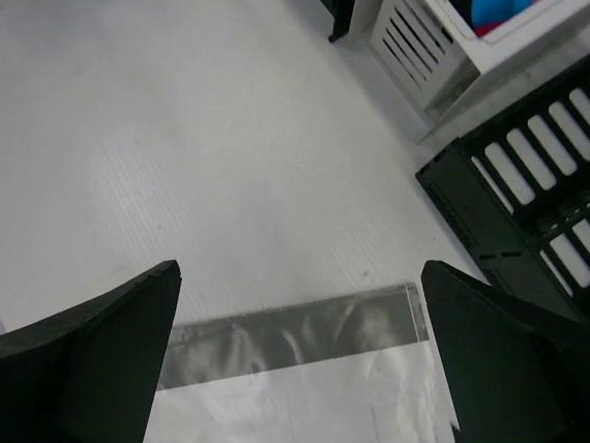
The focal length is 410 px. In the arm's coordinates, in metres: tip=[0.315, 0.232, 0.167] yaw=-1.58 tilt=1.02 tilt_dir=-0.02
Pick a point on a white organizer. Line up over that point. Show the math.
White organizer: pixel (446, 65)
Where the gripper would land: (298, 277)
Error right in the picture ≈ 0.096 m
Error up in the picture ≈ 0.131 m
Picture right, in the arm's axes = (cos(yaw), sin(yaw)) = (cos(-1.58), sin(-1.58)) = (-0.009, -1.000)
Picture up, in the arm's axes = (-sin(yaw), cos(yaw)) = (1.000, -0.009)
Move = error right · picture right + error up · picture up = 0.096 · (-0.009, -1.000) + 0.131 · (1.000, -0.009) = (0.130, -0.097) m
Goal = tip + move = (0.315, 0.232) + (0.130, -0.097) = (0.445, 0.135) m
Length of the move = √(0.130² + (-0.097)²) = 0.162 m
Lined up before the move (within 0.02 m)? 0.162 ≥ 0.02, so no
